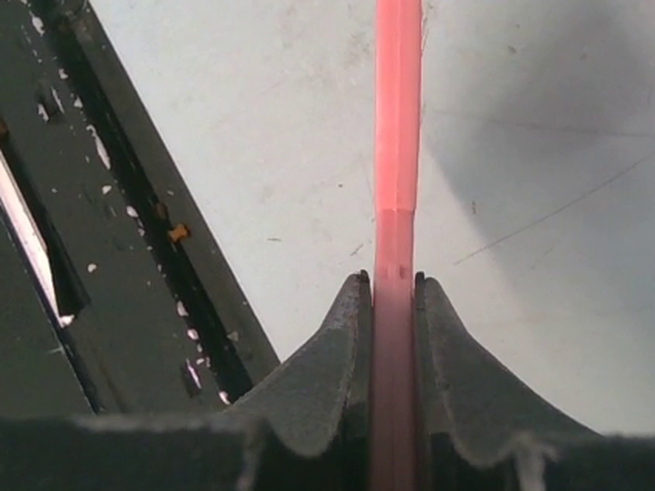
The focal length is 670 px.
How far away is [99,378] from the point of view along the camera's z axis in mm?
336

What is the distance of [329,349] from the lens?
10.0 cm

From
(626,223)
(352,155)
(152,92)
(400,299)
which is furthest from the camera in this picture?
(152,92)

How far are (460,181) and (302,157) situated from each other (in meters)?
0.076

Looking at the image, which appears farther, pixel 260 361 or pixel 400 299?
pixel 260 361

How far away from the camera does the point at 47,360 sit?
340 mm

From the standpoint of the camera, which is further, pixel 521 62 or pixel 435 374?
pixel 521 62

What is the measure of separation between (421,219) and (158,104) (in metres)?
0.143

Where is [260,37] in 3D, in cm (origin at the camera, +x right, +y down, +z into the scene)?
(-3.2, -10.2, 32.8)

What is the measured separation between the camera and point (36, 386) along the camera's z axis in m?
0.340

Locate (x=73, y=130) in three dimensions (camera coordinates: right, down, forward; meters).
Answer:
(-0.126, -0.058, 0.346)

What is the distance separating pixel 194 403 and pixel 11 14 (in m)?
0.220

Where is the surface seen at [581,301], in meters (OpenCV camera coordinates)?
(0.114, 0.025, 0.290)

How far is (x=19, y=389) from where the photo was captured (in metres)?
0.342

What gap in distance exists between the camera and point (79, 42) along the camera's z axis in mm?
353

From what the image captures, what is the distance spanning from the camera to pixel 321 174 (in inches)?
12.55

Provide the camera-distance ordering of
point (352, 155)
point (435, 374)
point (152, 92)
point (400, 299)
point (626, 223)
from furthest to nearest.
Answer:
point (152, 92) > point (352, 155) > point (626, 223) > point (400, 299) > point (435, 374)

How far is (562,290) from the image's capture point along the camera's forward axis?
29.2 cm

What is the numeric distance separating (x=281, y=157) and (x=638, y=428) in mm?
205

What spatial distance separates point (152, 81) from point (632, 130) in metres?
0.232

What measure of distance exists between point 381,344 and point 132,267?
25.2cm

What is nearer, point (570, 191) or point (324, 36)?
point (570, 191)

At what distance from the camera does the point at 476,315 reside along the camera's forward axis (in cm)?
30.1
